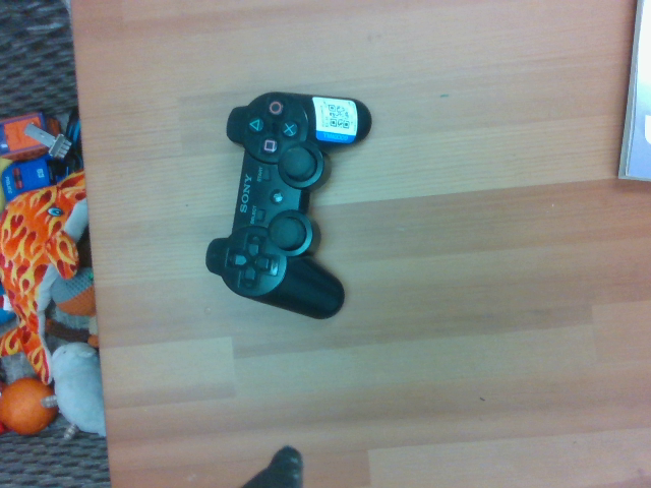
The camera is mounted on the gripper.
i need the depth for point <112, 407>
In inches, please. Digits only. 17.2
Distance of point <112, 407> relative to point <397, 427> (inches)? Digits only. 7.9
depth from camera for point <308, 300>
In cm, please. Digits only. 40.2
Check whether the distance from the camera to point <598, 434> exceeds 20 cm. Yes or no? yes
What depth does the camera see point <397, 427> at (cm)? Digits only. 43.2
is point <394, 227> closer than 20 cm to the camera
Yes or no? no
